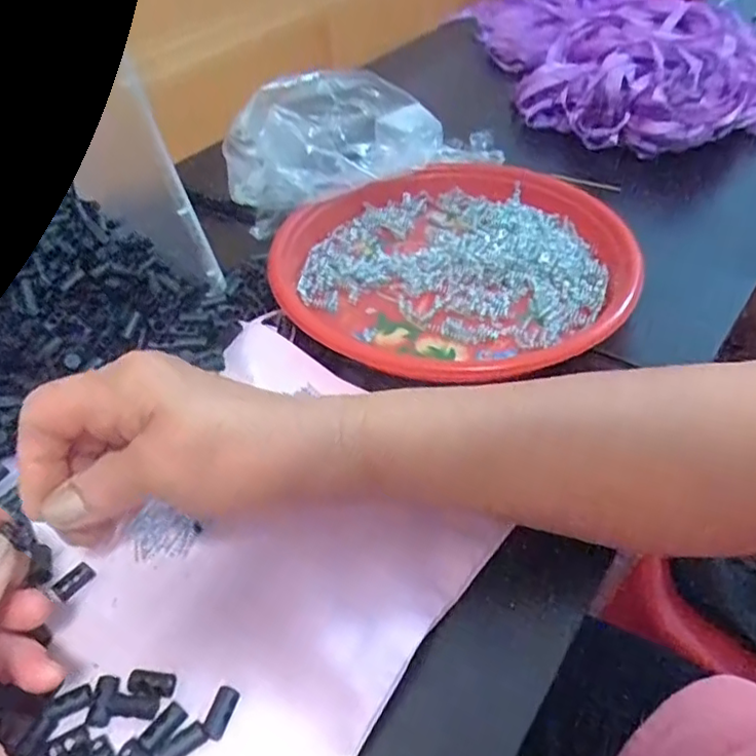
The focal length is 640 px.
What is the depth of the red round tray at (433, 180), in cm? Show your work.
Endpoints: (267, 274), (645, 274)
Physical size ≈ 25.9 cm
Size in the image = 645 - 267 = 378 px
Depth = focal length × physical size / size in the image = 640 × 25.9 / 378 = 43.9 cm
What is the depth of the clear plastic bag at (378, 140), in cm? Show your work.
Endpoints: (251, 232), (501, 151)
Physical size ≈ 21.1 cm
Size in the image = √((501 - 251)² + (232 - 151)²) = 263 px
Depth = focal length × physical size / size in the image = 640 × 21.1 / 263 = 51.3 cm
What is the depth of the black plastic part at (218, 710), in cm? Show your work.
Endpoints: (232, 688), (208, 739)
Physical size ≈ 2.3 cm
Size in the image = √((232 - 208)² + (739 - 688)²) = 56 px
Depth = focal length × physical size / size in the image = 640 × 2.3 / 56 = 26.3 cm
